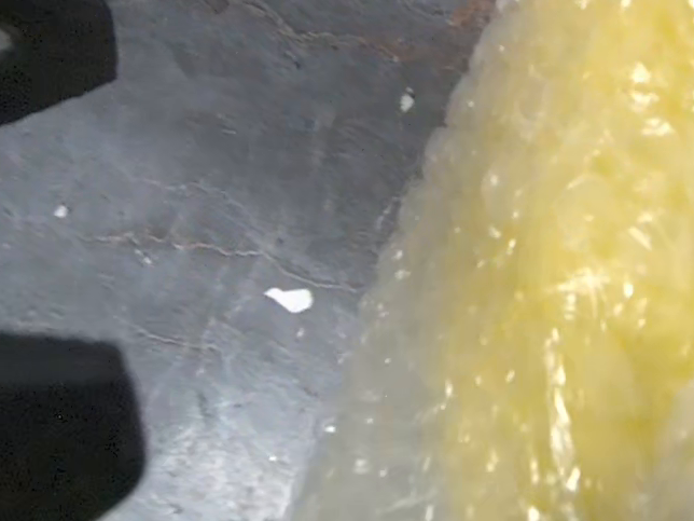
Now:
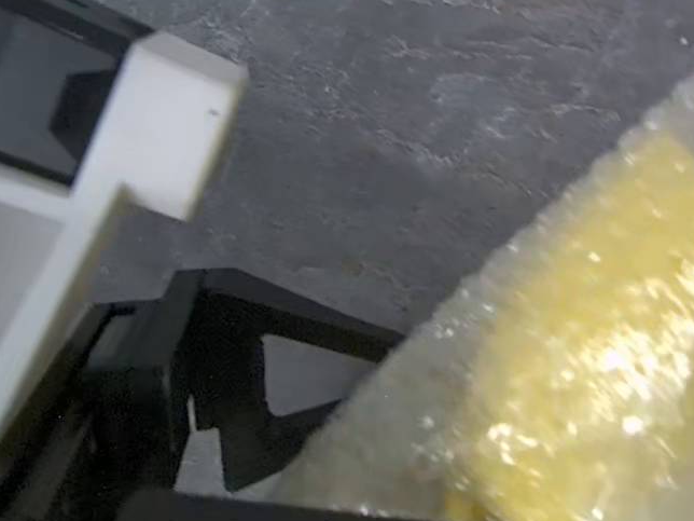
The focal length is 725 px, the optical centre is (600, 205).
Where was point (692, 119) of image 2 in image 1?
moved
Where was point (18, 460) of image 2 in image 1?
moved
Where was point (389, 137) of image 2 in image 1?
out of view
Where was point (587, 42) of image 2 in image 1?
out of view
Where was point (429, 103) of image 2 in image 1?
out of view
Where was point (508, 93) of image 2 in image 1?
out of view
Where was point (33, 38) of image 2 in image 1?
moved
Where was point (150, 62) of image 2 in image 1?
moved
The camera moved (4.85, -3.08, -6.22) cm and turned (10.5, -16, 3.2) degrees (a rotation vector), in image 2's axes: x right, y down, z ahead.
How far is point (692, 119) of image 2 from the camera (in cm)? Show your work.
In image 1: it moved, so can't triangulate
Depth ≈ 16.4 cm
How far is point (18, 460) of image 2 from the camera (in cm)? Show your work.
In image 1: it moved, so can't triangulate
Depth ≈ 14.2 cm
